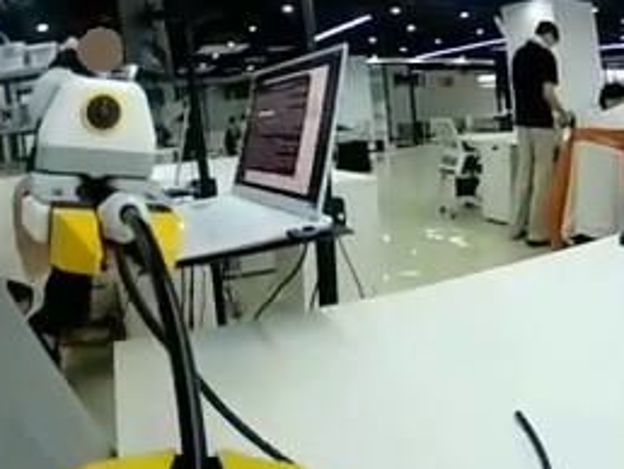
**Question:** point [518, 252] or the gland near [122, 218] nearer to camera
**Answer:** gland near [122, 218]

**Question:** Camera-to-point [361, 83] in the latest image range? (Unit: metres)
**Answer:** 5.49

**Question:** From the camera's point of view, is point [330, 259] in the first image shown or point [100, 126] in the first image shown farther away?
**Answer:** point [330, 259] in the first image shown

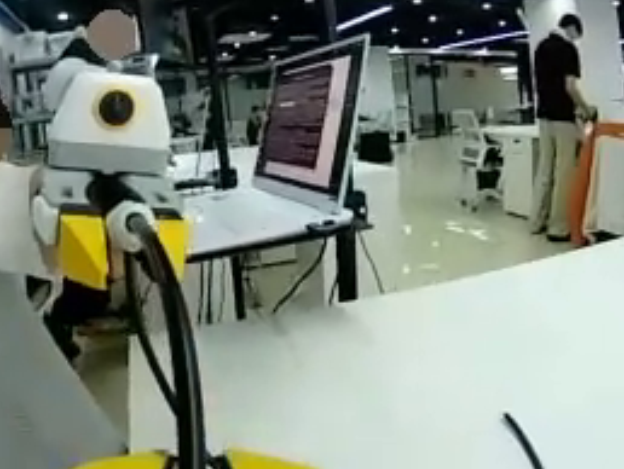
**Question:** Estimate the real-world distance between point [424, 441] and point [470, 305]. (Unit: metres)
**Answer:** 0.34

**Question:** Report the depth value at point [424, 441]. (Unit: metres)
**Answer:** 0.44

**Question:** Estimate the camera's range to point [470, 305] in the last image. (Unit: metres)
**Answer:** 0.74

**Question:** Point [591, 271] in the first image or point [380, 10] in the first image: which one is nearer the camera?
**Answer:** point [591, 271] in the first image

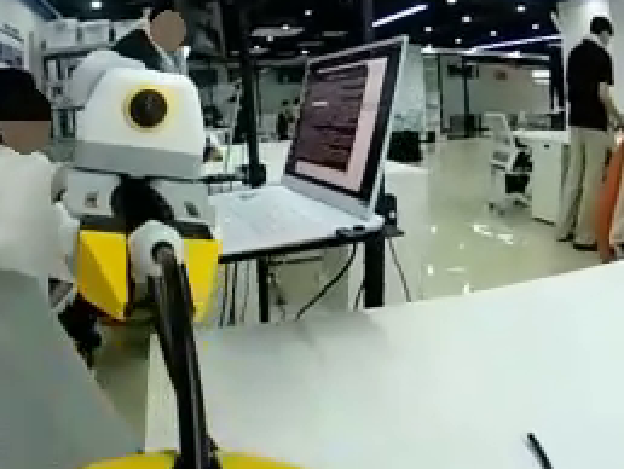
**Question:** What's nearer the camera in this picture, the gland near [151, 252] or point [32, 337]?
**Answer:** gland near [151, 252]

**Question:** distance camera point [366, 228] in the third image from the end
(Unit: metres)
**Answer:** 2.32

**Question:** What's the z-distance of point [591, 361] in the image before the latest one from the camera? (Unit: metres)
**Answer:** 0.54

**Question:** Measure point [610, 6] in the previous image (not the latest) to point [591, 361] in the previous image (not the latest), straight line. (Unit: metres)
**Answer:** 6.48

